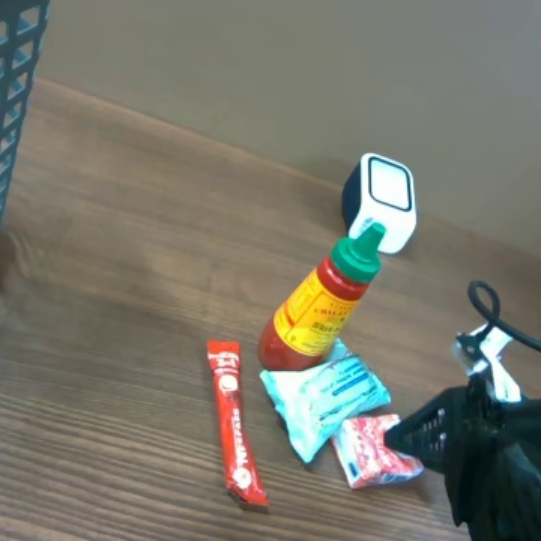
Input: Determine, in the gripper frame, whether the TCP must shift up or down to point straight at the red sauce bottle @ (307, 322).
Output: Down
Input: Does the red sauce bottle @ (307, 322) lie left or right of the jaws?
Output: Right
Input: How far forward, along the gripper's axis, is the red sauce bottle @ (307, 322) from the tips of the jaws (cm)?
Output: Roughly 29.9 cm
